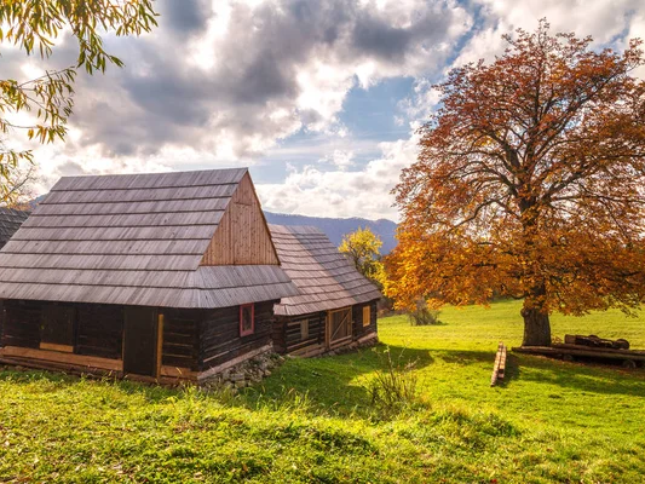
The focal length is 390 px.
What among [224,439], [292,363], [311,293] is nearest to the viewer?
[224,439]

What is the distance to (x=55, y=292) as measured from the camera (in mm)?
10713

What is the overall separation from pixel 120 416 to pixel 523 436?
6.93 m

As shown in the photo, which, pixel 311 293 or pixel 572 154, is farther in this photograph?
pixel 311 293

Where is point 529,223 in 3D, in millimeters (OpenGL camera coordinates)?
(8105, 730, -15135)

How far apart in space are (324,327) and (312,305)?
6.96ft

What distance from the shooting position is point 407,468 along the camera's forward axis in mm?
5322

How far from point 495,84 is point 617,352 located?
1120 cm

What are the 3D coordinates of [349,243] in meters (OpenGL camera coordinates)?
(3.01, -0.22, -43.86)

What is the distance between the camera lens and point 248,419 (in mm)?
6341

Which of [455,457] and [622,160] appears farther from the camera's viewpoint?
[622,160]

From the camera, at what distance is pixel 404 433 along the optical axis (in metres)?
6.61

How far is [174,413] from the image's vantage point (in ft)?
21.3

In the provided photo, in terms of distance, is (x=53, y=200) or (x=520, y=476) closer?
(x=520, y=476)

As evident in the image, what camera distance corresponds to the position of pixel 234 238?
1207 cm

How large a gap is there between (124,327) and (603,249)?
15007 mm

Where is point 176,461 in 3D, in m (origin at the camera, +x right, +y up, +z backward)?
(-1.83, -2.75, -4.85)

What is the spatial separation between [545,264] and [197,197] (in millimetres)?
12049

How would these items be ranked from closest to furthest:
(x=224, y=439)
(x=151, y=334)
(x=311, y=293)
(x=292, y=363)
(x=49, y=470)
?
(x=49, y=470) → (x=224, y=439) → (x=151, y=334) → (x=292, y=363) → (x=311, y=293)

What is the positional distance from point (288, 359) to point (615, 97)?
15062 mm

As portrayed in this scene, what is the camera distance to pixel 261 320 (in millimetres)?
13321

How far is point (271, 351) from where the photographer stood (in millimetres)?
13742

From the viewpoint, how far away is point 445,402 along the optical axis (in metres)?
9.05
